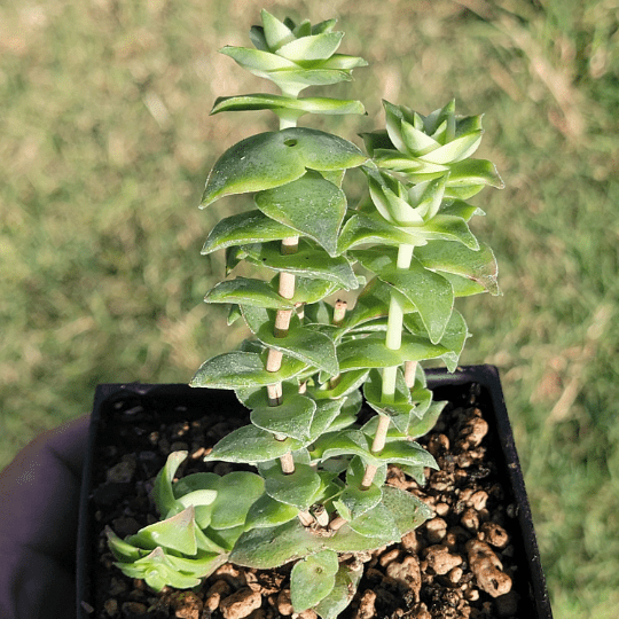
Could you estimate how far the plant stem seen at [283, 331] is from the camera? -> I'd say 152 mm.
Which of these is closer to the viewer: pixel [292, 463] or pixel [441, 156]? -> Should be pixel [441, 156].
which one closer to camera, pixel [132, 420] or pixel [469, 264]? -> That would be pixel [469, 264].
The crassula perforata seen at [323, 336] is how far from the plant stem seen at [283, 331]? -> Best guess: 8 mm.
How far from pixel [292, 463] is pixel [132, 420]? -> 52 mm
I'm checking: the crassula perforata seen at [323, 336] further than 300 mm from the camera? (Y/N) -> N
